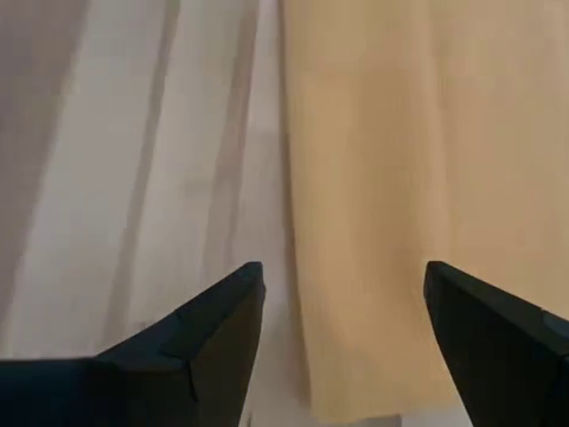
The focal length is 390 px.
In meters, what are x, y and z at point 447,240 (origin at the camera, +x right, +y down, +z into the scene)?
(0.093, 0.015, 0.213)

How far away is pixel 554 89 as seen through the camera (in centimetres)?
26.6

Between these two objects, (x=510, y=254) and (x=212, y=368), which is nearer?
(x=212, y=368)

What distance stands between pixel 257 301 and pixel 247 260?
0.303 feet

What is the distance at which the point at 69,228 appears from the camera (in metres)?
0.175

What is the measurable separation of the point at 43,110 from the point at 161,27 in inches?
2.91

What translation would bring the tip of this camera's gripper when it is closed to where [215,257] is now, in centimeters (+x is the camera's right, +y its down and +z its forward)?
(-5.1, 0.2, 7.6)

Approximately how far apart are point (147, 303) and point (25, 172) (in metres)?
0.079

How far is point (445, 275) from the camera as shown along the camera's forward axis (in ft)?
0.300

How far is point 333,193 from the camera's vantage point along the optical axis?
0.206 metres

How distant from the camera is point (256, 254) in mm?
188

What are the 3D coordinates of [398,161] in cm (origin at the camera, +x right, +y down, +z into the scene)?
(6.7, -3.0, 22.0)

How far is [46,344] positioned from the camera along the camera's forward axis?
16.1 centimetres

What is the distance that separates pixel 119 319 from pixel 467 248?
0.183 metres

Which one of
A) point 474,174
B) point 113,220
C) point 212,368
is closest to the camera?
point 212,368

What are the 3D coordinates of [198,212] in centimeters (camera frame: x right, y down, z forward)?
(-4.1, 0.0, 18.8)

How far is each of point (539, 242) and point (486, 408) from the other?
19.3 centimetres

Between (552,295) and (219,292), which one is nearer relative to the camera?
(219,292)

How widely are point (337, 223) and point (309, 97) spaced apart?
0.074 meters

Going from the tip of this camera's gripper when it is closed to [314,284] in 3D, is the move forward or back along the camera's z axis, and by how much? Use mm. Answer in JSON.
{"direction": "forward", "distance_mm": 82}

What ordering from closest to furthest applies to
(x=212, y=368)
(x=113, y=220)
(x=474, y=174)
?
(x=212, y=368) → (x=113, y=220) → (x=474, y=174)

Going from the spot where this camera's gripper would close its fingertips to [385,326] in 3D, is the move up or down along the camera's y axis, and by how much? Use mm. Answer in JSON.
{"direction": "down", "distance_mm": 38}

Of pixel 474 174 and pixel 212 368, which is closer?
pixel 212 368

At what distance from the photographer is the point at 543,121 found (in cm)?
25.5

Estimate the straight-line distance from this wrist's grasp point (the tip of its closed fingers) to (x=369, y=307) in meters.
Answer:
0.092

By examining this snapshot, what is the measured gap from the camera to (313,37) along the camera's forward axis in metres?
0.232

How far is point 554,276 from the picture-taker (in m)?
0.221
